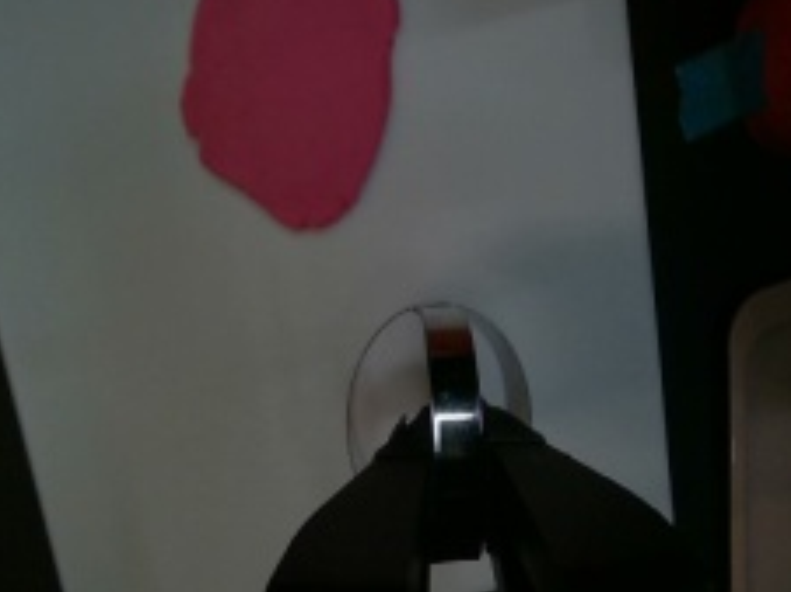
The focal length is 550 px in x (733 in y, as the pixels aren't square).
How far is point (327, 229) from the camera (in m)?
0.21
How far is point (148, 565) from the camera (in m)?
0.23
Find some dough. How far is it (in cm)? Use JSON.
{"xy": [292, 78], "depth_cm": 20.5}
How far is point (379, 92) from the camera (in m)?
0.21
